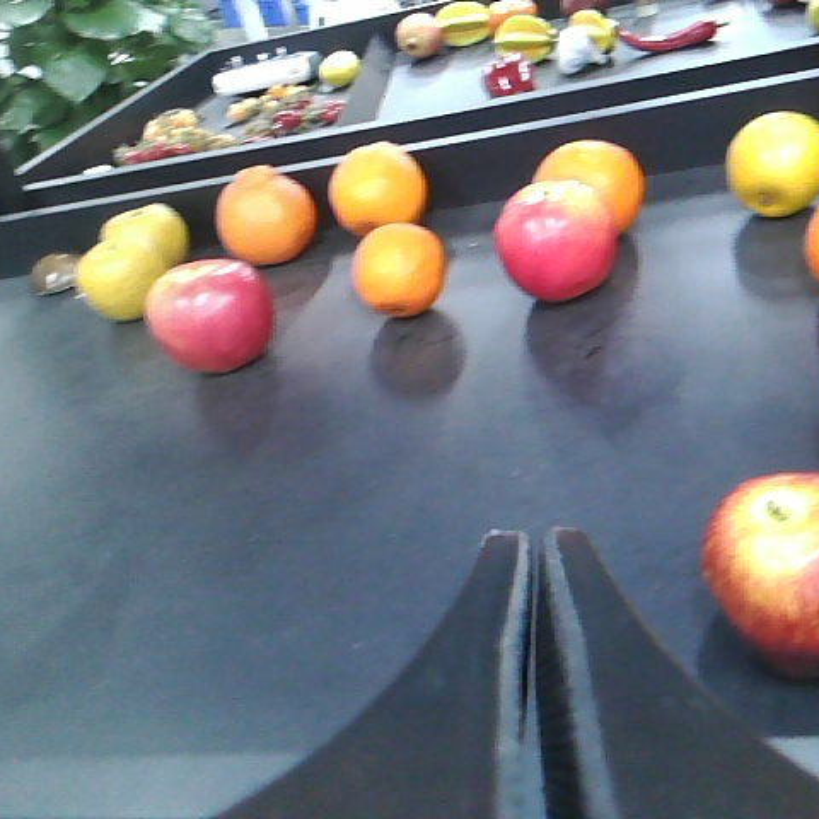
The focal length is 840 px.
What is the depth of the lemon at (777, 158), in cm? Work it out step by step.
Real span ≈ 8.4 cm
Edge pixels: (744, 125), (815, 197)
Span in pixels = √((815 - 744)² + (197 - 125)²) = 101 px
Distance from the camera = focal length × real span / span in pixels = 840 × 8.4 / 101 = 69.9 cm
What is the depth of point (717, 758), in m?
0.066
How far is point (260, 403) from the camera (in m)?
0.652
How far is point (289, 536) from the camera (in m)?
0.511
